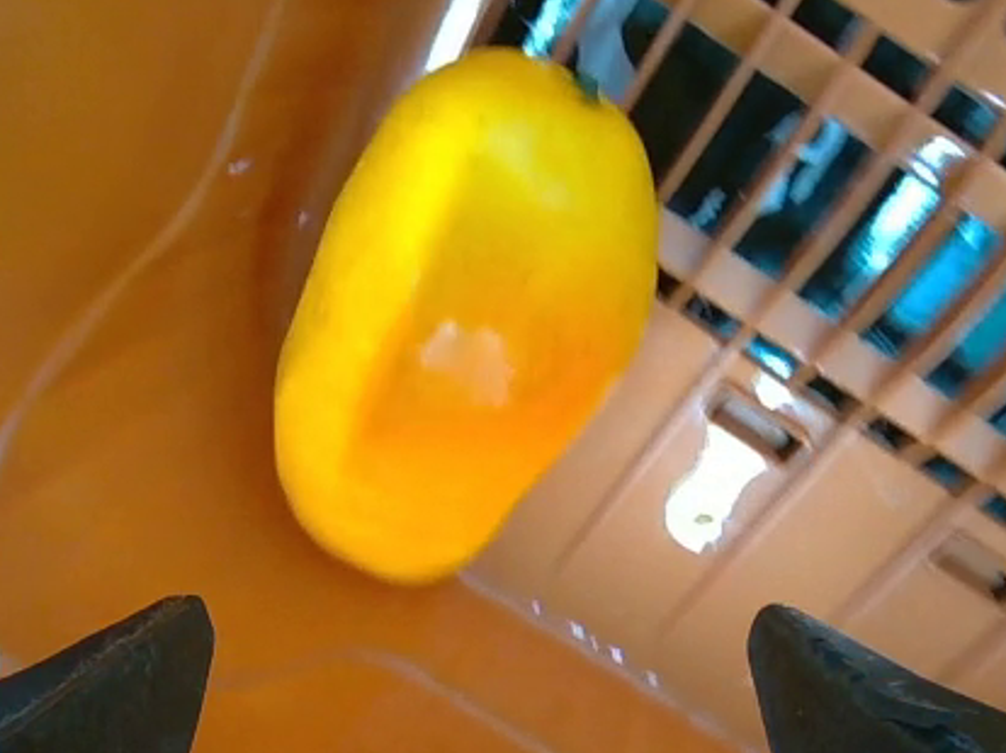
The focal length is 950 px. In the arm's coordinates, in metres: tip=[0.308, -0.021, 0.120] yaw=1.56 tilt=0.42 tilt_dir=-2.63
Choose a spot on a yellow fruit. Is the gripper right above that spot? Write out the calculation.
Yellow fruit: pixel (475, 307)
Going straight down, the gripper lands at: (541, 480)
Error right in the image ≈ -0.010 m
Error up in the image ≈ 0.040 m
Image right, in the arm's axes = (cos(yaw), sin(yaw)) = (cos(1.56), sin(1.56)) = (0.011, 1.000)
Image up, in the arm's axes = (-sin(yaw), cos(yaw)) = (-1.000, 0.011)
Move = error right × image right + error up × image up = -0.010 × (0.011, 1.000) + 0.040 × (-1.000, 0.011) = (-0.040, -0.010) m
Goal = tip + move = (0.308, -0.021) + (-0.040, -0.010) = (0.268, -0.031) m
Distance to move = √((-0.040)² + (-0.010)²) = 0.041 m
Lined up (within 0.02 m)? 0.041 ≥ 0.02, so no
